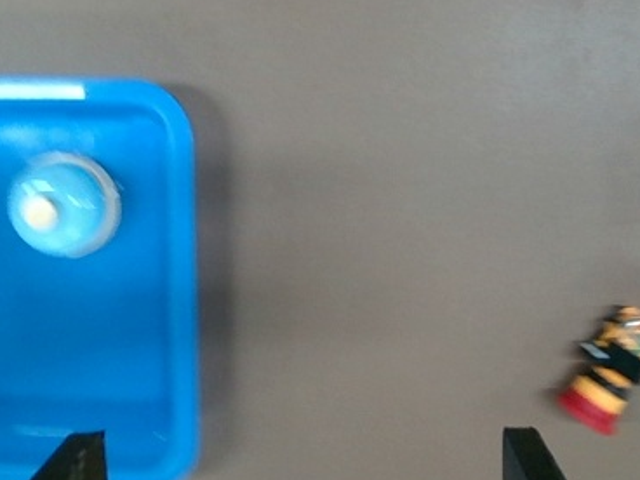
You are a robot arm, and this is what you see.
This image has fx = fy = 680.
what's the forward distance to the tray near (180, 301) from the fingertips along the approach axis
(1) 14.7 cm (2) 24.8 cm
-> 2
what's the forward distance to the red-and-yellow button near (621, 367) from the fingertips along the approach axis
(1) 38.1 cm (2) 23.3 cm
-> 2
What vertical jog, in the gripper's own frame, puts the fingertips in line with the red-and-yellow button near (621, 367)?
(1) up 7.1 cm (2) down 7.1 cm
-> 2
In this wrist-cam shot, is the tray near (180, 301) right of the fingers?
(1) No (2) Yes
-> 1
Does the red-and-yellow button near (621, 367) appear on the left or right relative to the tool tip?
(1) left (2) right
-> 2
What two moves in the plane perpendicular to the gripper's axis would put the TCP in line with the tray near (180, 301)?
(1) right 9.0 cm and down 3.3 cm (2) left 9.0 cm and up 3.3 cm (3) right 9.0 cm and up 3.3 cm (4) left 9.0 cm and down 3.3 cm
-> 4
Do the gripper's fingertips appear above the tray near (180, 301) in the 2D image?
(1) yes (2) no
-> 2
